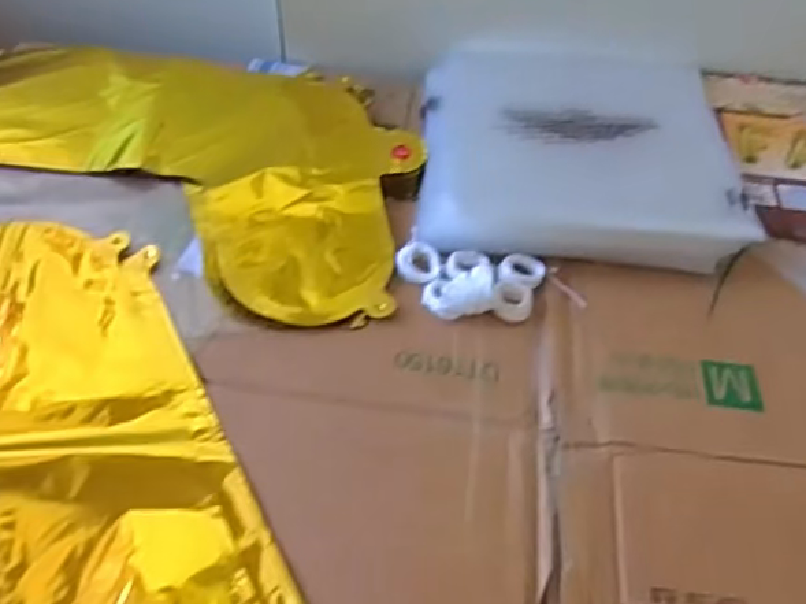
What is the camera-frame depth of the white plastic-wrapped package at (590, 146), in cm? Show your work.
Edge pixels: (416, 205), (766, 236)
True span parallel to the image plane ≈ 26.5 cm
Apparent span = √((766 - 416)² + (236 - 205)²) = 351 px
Focal length ≈ 760 px
Distance = focal length · true span / apparent span = 760 · 26.5 / 351 = 57.4 cm
